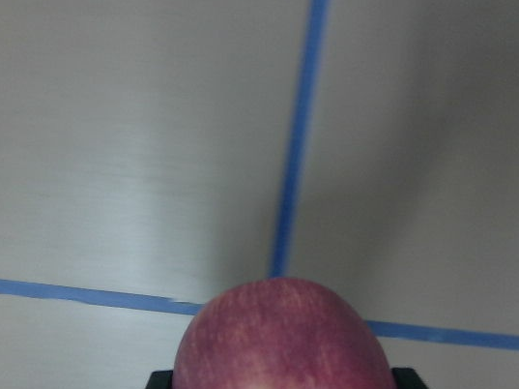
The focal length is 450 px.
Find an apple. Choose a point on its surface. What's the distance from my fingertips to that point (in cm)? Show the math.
Where the fingertips would meet: pixel (280, 386), depth ~ 16.0 cm
Apple: pixel (280, 371), depth ~ 12.3 cm
Ahead = object depth - fingertip depth = 12.3 - 16.0 = -3.7 cm
Right of the fingertips ~ -0.3 cm
Down from the fingertips ~ -1.8 cm
Straight-line distance = sqrt(ahead**2 + right**2 + down**2) = sqrt((-3.7)**2 + (-0.3)**2 + (-1.8)**2) = 4.1 cm
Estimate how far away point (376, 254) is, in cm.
27.2
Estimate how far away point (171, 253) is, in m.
0.278
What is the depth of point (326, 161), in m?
0.261
